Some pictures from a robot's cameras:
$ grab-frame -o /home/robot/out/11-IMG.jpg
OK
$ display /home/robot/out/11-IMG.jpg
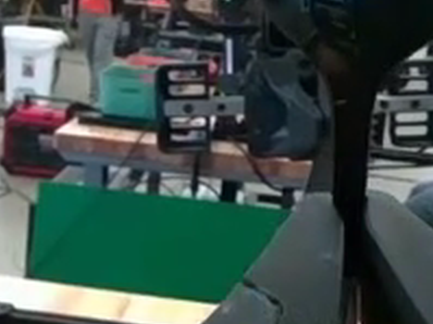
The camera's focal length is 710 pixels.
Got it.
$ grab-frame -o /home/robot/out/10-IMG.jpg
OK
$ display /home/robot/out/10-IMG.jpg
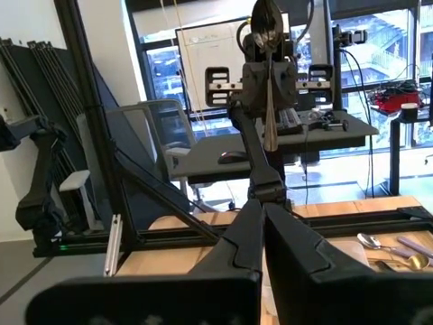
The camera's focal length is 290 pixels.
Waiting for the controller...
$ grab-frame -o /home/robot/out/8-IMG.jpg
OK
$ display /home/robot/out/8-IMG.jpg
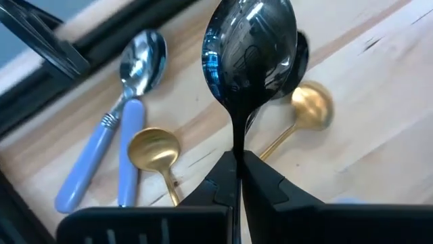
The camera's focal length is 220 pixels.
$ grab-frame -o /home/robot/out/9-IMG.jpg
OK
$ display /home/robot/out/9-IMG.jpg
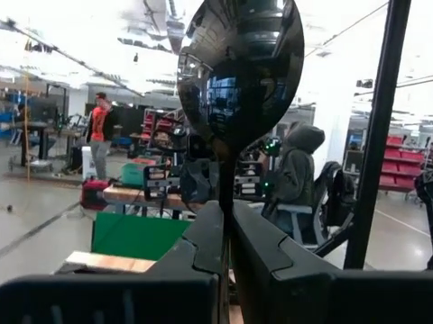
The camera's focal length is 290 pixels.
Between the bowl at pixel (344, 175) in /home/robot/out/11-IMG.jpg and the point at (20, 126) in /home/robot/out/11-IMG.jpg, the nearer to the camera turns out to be the bowl at pixel (344, 175) in /home/robot/out/11-IMG.jpg.
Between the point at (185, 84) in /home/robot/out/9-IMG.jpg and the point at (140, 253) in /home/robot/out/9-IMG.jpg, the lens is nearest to the point at (185, 84) in /home/robot/out/9-IMG.jpg.
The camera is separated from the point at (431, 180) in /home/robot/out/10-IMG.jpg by 2.60 m.
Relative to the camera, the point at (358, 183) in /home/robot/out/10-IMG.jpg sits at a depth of 2.76 m.
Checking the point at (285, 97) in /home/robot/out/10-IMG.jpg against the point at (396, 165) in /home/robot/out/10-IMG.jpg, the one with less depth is the point at (285, 97) in /home/robot/out/10-IMG.jpg.
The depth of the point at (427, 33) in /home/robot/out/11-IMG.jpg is 0.09 m.
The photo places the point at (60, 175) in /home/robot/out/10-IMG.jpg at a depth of 2.79 m.
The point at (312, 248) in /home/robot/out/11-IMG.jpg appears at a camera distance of 0.08 m.
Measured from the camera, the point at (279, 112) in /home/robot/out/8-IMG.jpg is 0.18 m away.
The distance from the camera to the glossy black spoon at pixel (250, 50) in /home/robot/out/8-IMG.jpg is 0.09 m.
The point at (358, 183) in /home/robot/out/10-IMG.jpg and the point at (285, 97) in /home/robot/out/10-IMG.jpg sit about 2.72 m from each other.
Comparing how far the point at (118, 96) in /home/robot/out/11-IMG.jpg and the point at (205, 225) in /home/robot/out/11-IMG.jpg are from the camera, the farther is the point at (118, 96) in /home/robot/out/11-IMG.jpg.
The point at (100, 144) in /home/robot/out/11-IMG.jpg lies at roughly 1.81 m from the camera.
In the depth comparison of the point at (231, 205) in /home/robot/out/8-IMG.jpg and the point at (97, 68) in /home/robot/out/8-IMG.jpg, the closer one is the point at (231, 205) in /home/robot/out/8-IMG.jpg.
